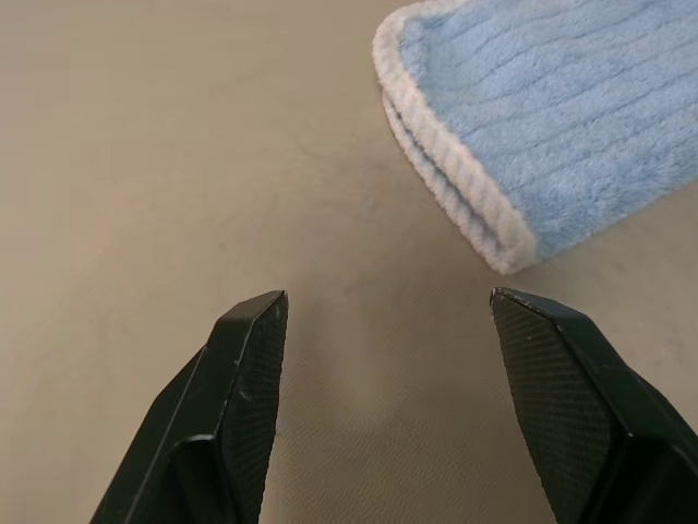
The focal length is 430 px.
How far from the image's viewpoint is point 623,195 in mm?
125

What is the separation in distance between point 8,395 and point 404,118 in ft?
0.473

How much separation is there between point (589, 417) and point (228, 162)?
0.136 metres

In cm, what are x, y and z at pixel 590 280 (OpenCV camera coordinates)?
(7.4, 0.5, 13.0)

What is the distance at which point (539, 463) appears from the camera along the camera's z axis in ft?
0.261

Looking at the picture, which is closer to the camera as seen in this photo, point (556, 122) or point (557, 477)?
point (557, 477)

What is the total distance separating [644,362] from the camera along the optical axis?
0.387 feet

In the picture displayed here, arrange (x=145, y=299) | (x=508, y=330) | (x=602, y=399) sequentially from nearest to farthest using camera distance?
1. (x=602, y=399)
2. (x=508, y=330)
3. (x=145, y=299)

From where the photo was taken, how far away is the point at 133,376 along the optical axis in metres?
0.119

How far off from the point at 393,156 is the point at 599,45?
84mm

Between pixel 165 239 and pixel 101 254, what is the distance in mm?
21

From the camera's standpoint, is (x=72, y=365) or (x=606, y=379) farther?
(x=72, y=365)

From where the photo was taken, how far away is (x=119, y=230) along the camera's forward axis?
14.3 centimetres

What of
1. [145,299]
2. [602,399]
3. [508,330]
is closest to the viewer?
[602,399]

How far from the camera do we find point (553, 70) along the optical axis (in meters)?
0.147

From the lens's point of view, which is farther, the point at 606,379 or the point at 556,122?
the point at 556,122

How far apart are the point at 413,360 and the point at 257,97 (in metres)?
0.120

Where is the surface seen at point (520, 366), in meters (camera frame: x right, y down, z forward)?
(0.036, 0.022, 0.090)

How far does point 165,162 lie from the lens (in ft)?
0.514

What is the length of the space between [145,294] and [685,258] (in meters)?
0.168

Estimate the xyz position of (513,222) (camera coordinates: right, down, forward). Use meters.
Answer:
(0.045, -0.011, 0.118)

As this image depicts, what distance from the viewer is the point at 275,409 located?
0.094 meters

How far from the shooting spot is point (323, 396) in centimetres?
11.5
